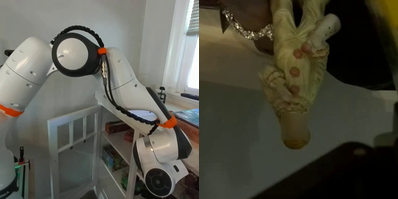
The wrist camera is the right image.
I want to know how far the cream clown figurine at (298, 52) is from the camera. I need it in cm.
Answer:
The cream clown figurine at (298, 52) sits about 37.2 centimeters away.
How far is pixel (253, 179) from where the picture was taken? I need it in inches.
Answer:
Looks like 21.8 inches.
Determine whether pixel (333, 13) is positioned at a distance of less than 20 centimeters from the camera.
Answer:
no
